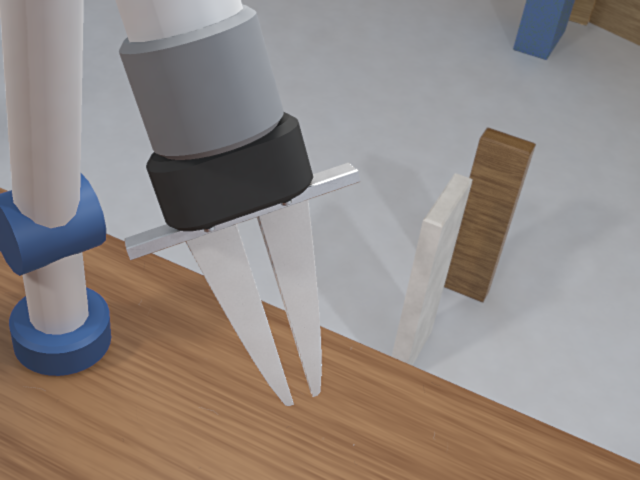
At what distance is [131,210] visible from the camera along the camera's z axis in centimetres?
210.2

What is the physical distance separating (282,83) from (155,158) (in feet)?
7.625

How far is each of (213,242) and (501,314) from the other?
5.443 feet

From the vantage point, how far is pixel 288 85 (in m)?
2.628

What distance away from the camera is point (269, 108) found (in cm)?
34.1

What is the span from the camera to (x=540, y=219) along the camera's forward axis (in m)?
2.243

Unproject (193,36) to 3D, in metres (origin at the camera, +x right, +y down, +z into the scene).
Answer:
(-0.047, -0.075, 0.317)

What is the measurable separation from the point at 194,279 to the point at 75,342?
15.0cm

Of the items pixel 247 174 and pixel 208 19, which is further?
pixel 247 174

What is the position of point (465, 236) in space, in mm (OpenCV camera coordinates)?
(320, -8, 1890)

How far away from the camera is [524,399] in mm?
1771

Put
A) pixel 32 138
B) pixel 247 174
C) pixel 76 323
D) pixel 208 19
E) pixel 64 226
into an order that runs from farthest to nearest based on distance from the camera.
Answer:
pixel 76 323 → pixel 64 226 → pixel 32 138 → pixel 247 174 → pixel 208 19

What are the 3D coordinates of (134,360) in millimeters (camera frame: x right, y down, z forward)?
(-157, 102, 728)

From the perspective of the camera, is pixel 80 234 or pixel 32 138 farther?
pixel 80 234

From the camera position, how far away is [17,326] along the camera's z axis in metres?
0.698

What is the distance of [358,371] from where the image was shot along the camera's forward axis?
0.744m

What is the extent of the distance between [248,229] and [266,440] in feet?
4.693

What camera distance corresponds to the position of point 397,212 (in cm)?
220.4

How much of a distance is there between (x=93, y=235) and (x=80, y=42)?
6.75 inches

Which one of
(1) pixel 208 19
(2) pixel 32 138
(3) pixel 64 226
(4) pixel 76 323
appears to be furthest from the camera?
(4) pixel 76 323

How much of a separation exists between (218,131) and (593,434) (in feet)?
5.146

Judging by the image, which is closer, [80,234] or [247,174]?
[247,174]

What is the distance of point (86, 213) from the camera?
635 millimetres
